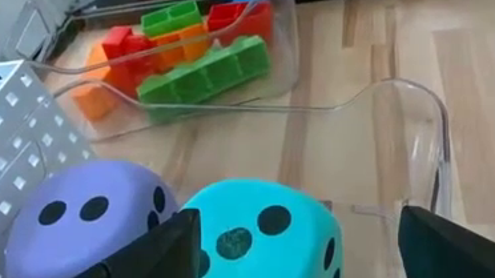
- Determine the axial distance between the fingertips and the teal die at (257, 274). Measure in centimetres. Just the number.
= 6.5
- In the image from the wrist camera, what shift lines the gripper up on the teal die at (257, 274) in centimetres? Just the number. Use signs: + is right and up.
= [-1.3, -6.3]
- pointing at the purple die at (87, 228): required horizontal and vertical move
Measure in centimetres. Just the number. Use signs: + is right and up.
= [-10.6, -6.4]
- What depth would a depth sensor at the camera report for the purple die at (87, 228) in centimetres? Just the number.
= 23.3
